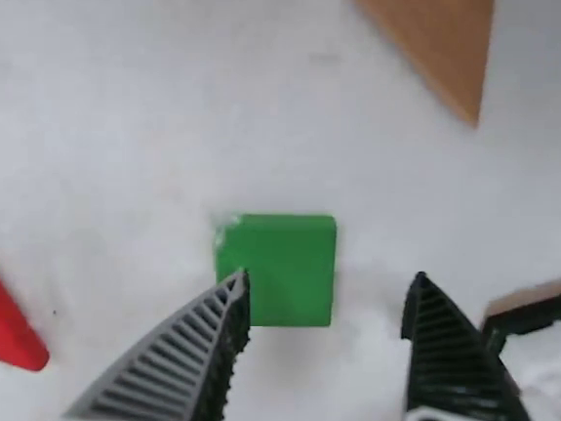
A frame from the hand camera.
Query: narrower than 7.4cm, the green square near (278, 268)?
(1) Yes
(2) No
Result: (1)
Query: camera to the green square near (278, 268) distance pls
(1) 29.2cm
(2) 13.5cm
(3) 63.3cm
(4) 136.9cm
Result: (2)
